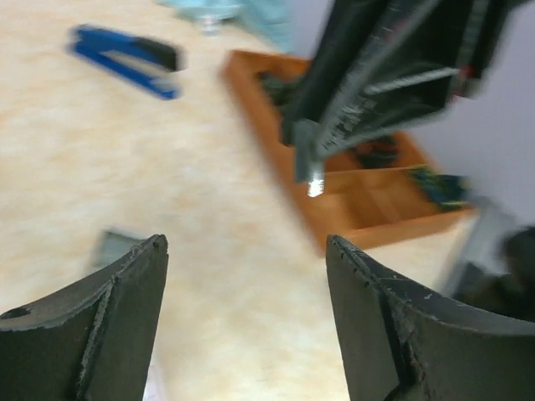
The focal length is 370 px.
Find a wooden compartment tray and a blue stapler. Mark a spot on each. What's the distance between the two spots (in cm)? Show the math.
Wooden compartment tray: at (371, 209), depth ≈ 46.7 cm
Blue stapler: at (118, 50), depth ≈ 47.3 cm
Difference in the image plane ≈ 38.4 cm
Depth difference = 47.3 - 46.7 = 0.6 cm
Distance = √(difference in the image plane² + depth difference²) = √(38.4² + 0.6²) = 38.4 cm
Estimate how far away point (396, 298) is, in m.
0.084
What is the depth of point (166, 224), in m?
0.374
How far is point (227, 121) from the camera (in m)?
0.520
